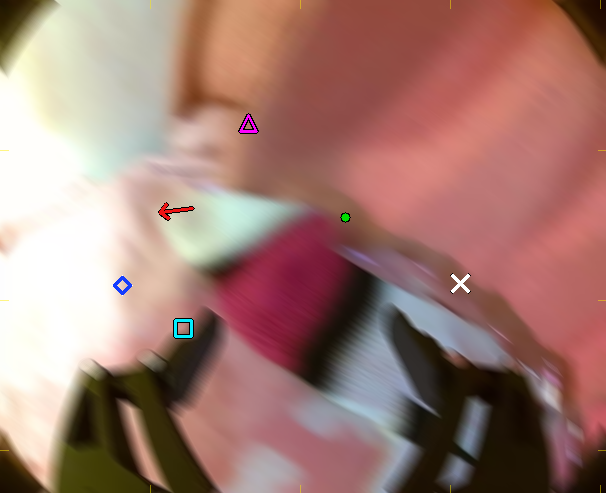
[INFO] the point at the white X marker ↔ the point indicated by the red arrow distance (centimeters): 39
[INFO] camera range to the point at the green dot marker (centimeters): 27
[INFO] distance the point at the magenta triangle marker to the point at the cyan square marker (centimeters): 20
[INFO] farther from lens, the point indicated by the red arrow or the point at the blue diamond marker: point indicated by the red arrow
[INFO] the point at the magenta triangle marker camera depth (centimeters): 21
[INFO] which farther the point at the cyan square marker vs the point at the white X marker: point at the white X marker
